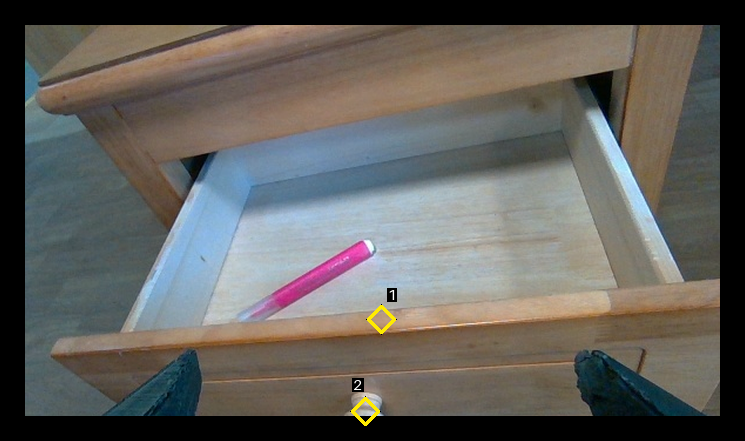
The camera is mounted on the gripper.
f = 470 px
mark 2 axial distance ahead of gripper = 0.11 m.
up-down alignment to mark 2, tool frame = 0.14 m down.
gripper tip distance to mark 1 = 0.13 m.
